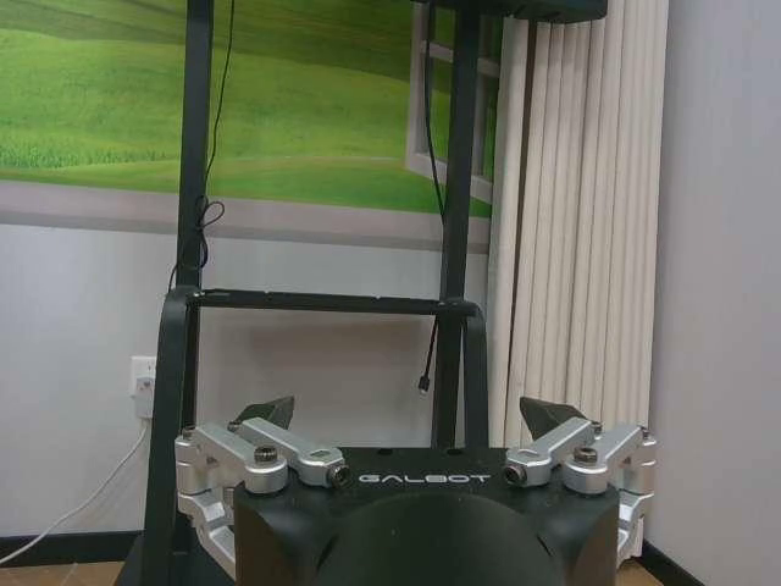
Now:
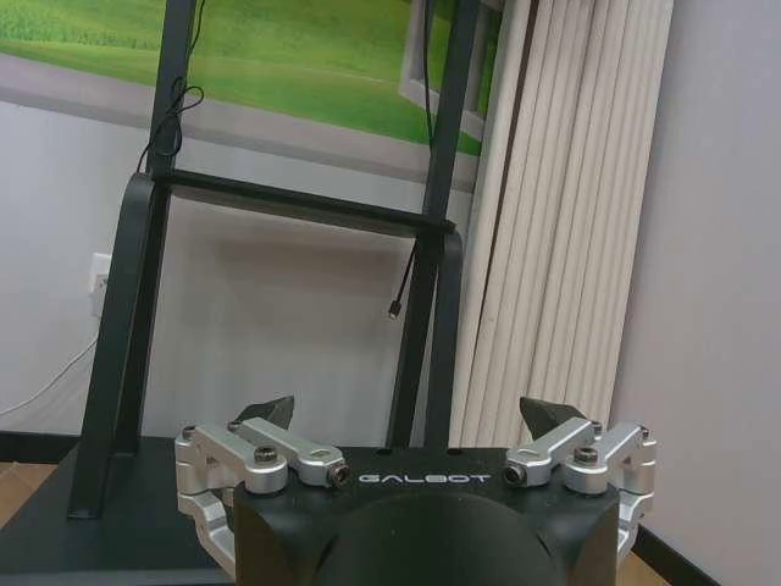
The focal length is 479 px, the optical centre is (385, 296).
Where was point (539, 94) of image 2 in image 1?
[544, 159]
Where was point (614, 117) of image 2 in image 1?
[619, 171]
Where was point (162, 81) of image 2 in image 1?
[185, 198]
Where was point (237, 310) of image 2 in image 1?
[272, 394]
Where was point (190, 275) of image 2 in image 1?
[225, 366]
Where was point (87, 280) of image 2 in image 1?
[128, 383]
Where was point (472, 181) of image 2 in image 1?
[486, 242]
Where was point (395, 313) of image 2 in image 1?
[425, 388]
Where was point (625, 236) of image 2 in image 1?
[643, 284]
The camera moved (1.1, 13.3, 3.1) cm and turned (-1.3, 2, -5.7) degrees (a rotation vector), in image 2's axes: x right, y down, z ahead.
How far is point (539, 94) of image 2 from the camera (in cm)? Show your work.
Match in image 1: (544, 159)
Lens distortion: small
Without the rotation = (544, 159) rotated by (1.3, -2, 5.7) degrees = (540, 164)
Parallax in y = 164 − 94 = 70 px
Pixels from centre = 164 − 296 = -132 px
Depth = (focal length × move down − pixels from centre × move ahead) ÷ parallax = (479 × 13.3 − (-132) × 3.1) ÷ 70 = (6370.7 − (-409.2)) ÷ 70 = 6779.9 ÷ 70 = 96.9 cm
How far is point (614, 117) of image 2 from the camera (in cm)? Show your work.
Match in image 1: (619, 171)
Lens distortion: small
Without the rotation = (619, 171) rotated by (1.3, -2, 5.7) degrees = (611, 184)
Parallax in y = 184 − 117 = 67 px
Pixels from centre = 184 − 296 = -112 px
Depth = (focal length × move down − pixels from centre × move ahead) ÷ parallax = (479 × 13.3 − (-112) × 3.1) ÷ 67 = (6370.7 − (-347.2)) ÷ 67 = 6717.9 ÷ 67 = 100.3 cm
